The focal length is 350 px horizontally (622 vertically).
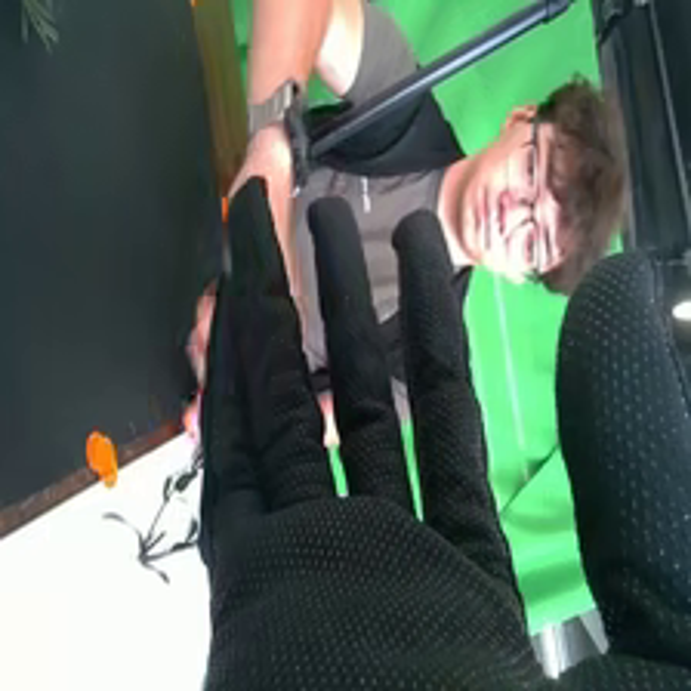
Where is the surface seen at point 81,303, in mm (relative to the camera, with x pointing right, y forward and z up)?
(-162, 210, 13)

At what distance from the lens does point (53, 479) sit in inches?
7.02

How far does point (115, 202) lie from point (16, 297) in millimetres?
85

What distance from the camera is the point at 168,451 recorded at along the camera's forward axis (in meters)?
0.27

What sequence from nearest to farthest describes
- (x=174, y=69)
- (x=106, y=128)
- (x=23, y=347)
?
(x=23, y=347), (x=106, y=128), (x=174, y=69)

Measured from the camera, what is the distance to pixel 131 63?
0.28 metres

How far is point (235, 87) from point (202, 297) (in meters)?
0.25

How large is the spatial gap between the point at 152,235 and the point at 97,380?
94 millimetres

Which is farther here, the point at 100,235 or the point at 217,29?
the point at 217,29

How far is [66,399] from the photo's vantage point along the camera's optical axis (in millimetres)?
191

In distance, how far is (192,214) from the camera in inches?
13.75

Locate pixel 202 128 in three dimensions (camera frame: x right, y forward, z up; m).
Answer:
(-0.165, 0.390, 0.136)

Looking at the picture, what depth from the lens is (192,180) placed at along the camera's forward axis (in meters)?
0.36

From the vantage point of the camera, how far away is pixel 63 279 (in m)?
0.20

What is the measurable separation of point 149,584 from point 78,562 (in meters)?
0.05

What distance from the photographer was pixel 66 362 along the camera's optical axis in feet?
0.64

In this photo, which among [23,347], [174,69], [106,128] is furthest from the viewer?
[174,69]

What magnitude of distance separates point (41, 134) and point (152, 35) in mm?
151

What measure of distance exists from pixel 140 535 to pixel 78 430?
0.182 ft

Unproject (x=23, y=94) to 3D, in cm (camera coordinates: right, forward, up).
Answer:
(-18.0, 19.2, 7.7)

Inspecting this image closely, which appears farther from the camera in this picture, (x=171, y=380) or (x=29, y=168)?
(x=171, y=380)

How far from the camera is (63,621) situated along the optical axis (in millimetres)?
173

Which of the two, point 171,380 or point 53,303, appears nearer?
point 53,303
